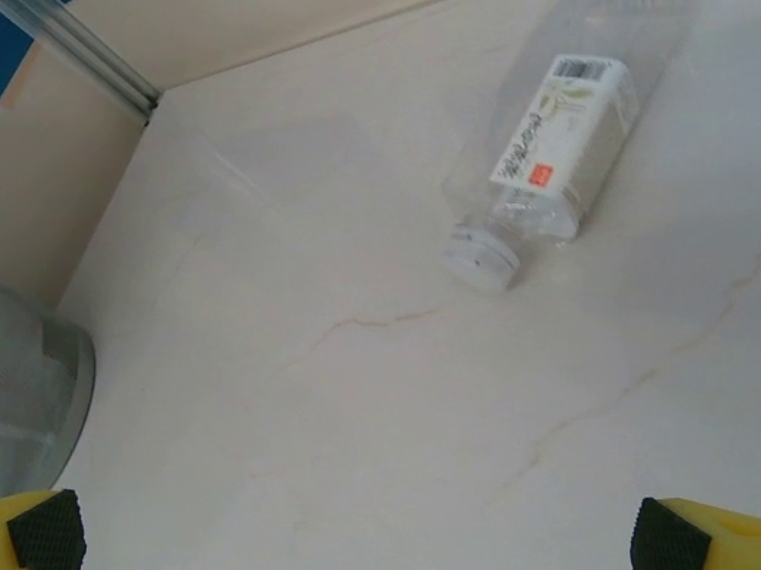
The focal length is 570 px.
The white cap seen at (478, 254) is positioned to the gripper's right.
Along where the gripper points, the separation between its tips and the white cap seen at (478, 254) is 20 centimeters.
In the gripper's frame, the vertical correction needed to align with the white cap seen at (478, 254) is 3 centimeters down.
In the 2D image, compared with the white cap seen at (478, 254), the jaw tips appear lower.
